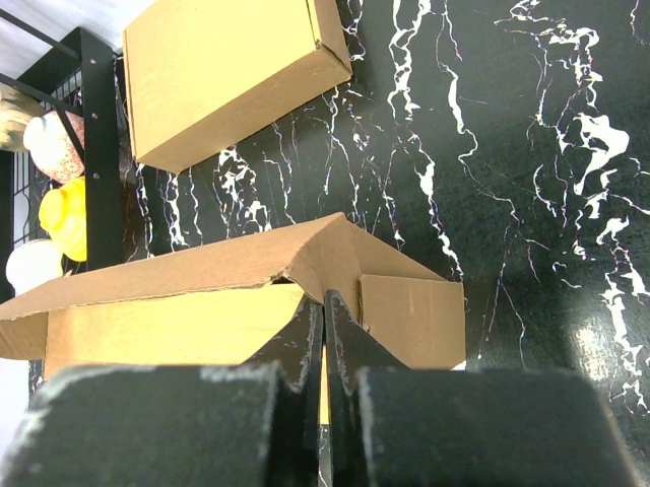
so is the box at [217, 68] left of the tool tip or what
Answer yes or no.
Yes.

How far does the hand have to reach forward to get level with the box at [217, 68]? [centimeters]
Roughly 31.0cm.

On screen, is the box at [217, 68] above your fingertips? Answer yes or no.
Yes.

